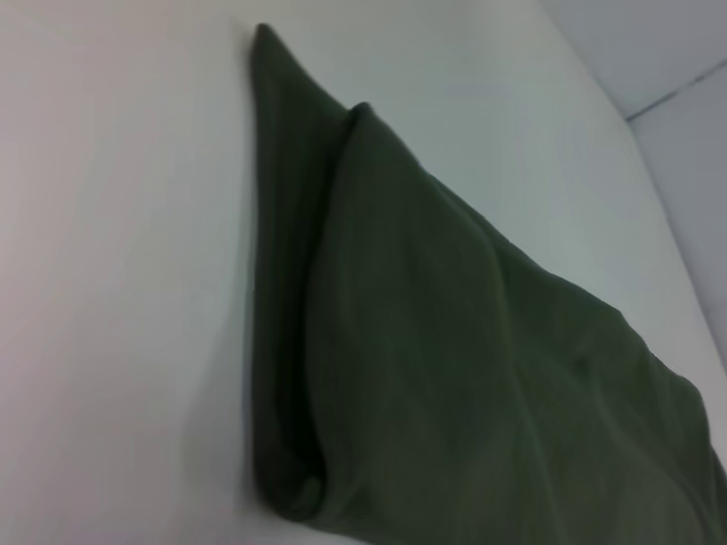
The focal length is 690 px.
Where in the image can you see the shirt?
(454, 340)

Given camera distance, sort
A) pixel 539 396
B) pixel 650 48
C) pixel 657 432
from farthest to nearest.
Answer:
pixel 650 48 > pixel 657 432 > pixel 539 396

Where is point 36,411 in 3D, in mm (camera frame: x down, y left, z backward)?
(32, 77, -168)

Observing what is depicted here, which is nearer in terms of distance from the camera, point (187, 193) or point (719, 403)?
point (187, 193)

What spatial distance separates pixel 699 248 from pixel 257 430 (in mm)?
983

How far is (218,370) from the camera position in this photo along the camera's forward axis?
0.22 meters

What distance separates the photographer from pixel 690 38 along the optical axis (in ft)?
3.52

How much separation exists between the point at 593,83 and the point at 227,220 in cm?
96.6

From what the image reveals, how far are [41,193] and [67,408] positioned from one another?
0.205 ft

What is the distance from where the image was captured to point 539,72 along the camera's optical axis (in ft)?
2.62

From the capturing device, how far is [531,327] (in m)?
0.42

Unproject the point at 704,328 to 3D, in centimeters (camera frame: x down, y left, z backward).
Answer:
(7.0, -47.4, -95.2)

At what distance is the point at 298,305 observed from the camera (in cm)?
25.8

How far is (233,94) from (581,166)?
55.6 cm

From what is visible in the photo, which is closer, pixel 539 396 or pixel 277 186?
pixel 277 186

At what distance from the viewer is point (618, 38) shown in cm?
106.2

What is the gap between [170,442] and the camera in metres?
0.19

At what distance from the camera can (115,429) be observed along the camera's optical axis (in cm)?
18.3
